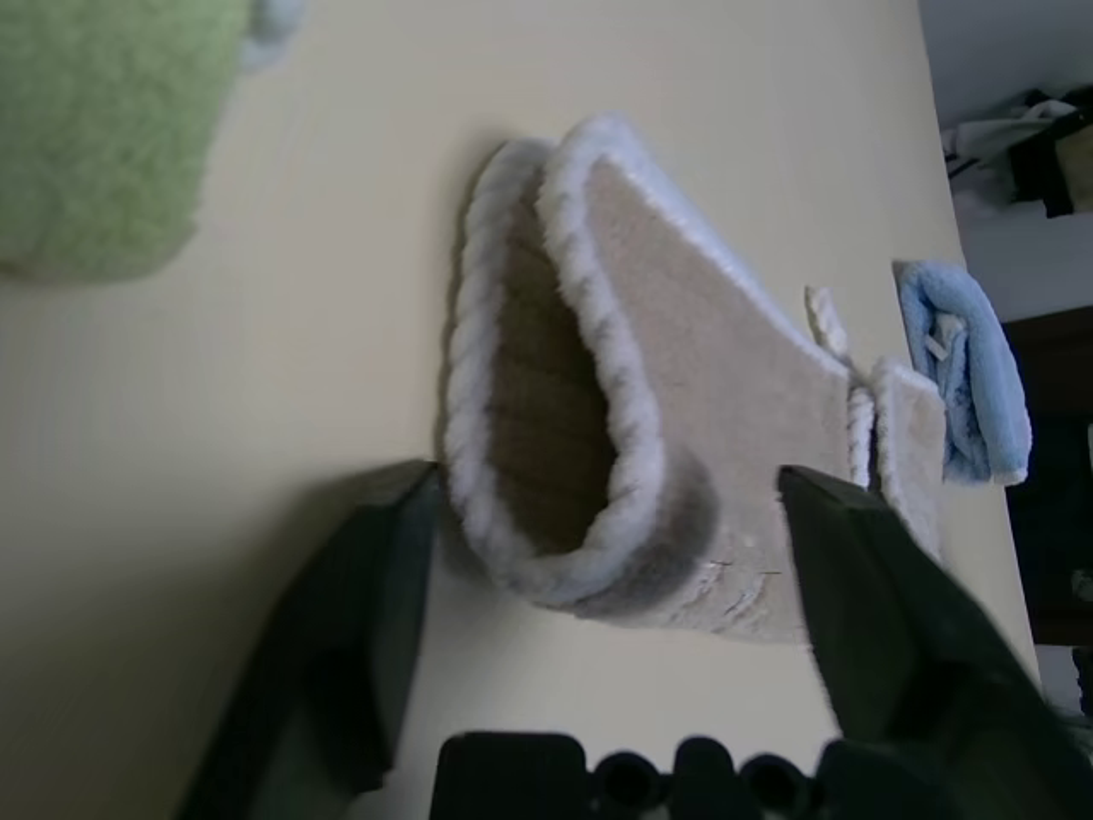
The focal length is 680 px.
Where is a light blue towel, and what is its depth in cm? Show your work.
Pixel: (958, 342)
Edges: (935, 261), (998, 481)
Size in pixels = sqrt((998 - 935)^2 + (481 - 261)^2) = 229 px
Real size ≈ 16.6 cm
Depth = focal length * real size / size in pixels = 680 * 16.6 / 229 = 49.3 cm
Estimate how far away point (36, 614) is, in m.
0.081
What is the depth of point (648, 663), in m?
0.176
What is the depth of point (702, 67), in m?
0.273
